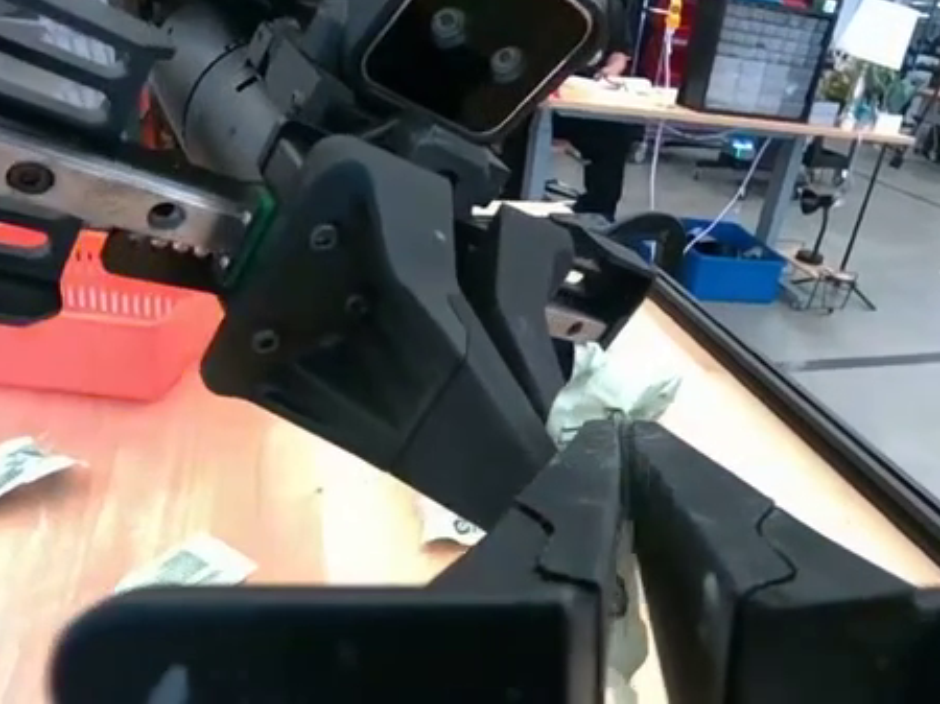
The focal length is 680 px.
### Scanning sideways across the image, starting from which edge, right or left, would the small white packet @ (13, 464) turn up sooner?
Left.

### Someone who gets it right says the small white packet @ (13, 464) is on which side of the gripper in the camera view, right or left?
Left.

